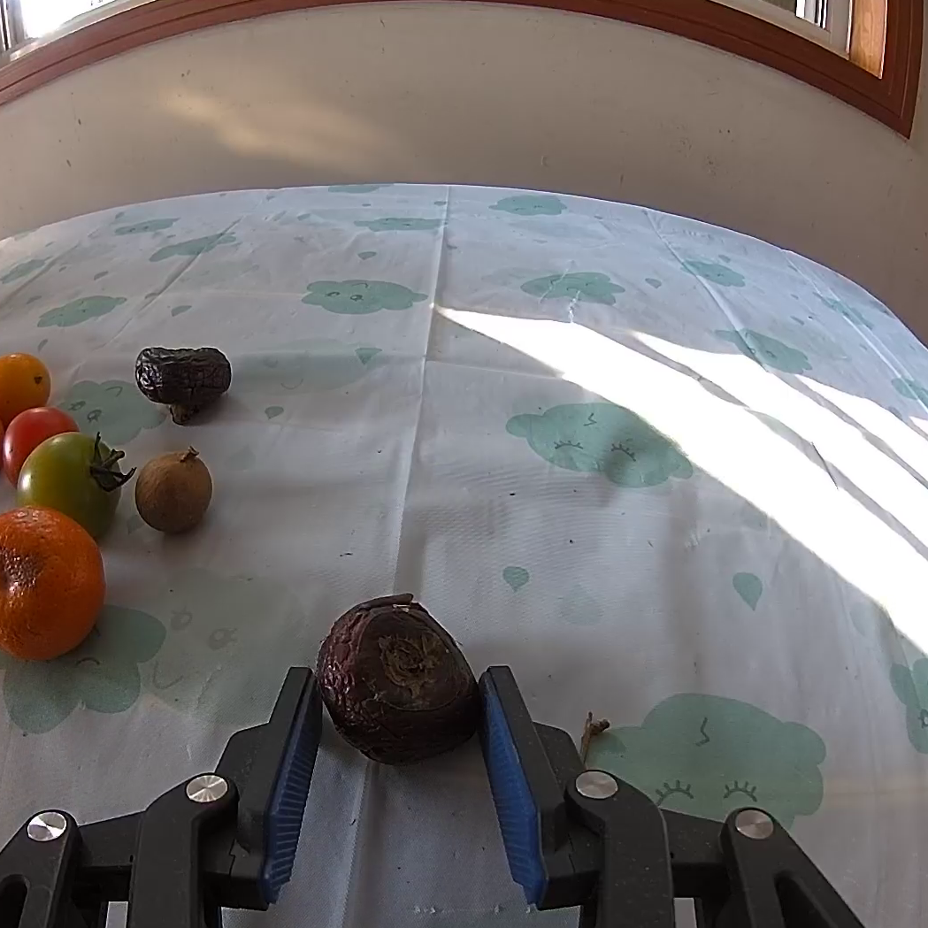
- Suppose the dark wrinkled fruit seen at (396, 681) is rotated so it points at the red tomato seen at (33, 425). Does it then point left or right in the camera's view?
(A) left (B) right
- A
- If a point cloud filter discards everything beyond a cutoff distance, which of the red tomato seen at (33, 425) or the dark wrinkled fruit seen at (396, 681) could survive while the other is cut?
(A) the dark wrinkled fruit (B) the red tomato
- A
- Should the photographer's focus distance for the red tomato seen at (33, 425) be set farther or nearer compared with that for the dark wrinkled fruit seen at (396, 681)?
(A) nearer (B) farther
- B
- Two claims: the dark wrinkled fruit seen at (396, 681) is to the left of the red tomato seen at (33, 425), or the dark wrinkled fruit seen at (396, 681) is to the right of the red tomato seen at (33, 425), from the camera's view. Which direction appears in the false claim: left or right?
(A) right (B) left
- B
